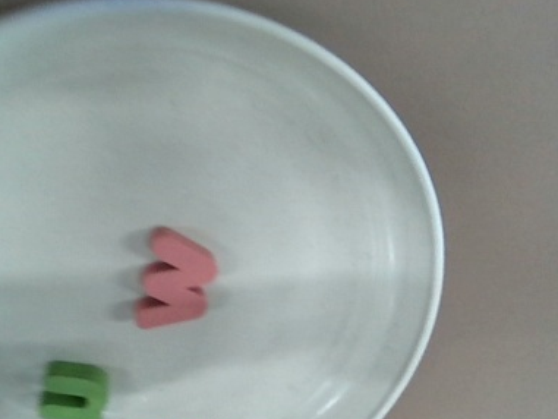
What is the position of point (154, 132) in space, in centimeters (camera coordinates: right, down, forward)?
(-3.8, -2.4, 17.3)

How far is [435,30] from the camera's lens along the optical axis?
189mm

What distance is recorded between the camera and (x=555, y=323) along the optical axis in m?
0.257

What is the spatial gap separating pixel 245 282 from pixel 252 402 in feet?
0.180

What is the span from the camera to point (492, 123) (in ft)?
0.684

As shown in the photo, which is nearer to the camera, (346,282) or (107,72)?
(107,72)

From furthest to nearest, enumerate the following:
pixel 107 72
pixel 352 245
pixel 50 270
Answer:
pixel 352 245 > pixel 50 270 > pixel 107 72

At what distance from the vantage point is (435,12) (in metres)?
0.187

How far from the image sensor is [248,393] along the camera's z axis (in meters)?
0.221

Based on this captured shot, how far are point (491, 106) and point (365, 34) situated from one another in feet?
0.177

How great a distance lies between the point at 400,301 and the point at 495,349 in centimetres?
7.6

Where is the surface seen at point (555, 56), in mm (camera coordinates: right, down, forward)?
(91, -51, 204)

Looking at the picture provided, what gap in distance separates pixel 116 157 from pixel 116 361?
7.8 cm

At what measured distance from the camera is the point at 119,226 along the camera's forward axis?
0.597 feet

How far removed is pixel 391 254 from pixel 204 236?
6.5cm

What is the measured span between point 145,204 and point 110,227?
14 mm

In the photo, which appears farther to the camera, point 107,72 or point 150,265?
point 150,265

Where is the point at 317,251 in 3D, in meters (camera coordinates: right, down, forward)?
(0.013, 0.015, 0.204)

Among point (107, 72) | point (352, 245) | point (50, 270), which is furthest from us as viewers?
point (352, 245)

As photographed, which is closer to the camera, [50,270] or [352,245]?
[50,270]

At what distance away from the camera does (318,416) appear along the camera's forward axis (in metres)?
0.223

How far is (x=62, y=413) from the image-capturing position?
196 mm

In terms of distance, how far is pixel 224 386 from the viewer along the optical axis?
21.8 cm
